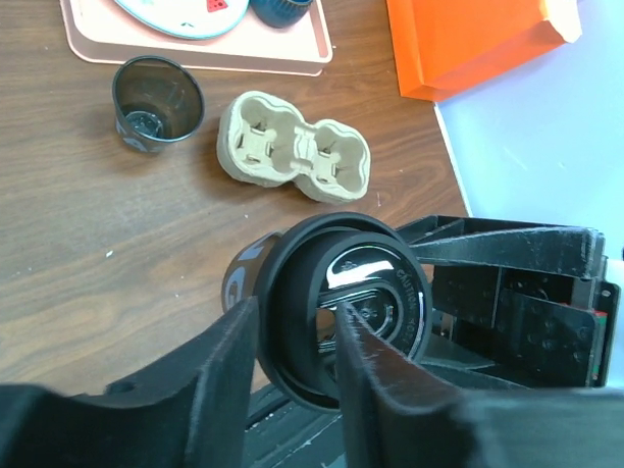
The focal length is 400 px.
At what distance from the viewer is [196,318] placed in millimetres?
486

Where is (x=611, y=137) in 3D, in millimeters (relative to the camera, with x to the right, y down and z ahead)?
(483, -156, 628)

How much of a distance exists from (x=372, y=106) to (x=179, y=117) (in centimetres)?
36.1

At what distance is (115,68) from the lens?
0.470 metres

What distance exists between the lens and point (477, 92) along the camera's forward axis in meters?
0.774

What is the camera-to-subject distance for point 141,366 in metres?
0.446

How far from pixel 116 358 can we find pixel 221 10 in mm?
451

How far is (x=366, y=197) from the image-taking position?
66.2 cm

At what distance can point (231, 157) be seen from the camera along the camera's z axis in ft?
1.507

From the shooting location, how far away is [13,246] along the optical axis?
0.397m

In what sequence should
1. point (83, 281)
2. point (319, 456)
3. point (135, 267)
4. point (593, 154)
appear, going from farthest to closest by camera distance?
point (593, 154) > point (319, 456) > point (135, 267) > point (83, 281)

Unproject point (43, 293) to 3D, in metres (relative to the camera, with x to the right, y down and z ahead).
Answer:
(-0.275, 0.060, 0.405)

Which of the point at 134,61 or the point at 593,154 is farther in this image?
the point at 593,154

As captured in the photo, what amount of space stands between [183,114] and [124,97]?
0.201 ft

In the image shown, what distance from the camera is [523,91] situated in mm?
709

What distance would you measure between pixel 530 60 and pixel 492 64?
6.0 cm

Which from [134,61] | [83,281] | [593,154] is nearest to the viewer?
[134,61]

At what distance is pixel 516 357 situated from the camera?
20.6 centimetres

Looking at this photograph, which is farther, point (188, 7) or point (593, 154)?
point (593, 154)

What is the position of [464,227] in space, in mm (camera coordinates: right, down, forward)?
(90, -4, 233)

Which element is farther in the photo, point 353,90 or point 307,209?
point 353,90

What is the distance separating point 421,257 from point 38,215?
0.399 m

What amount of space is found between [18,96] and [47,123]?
0.116 feet
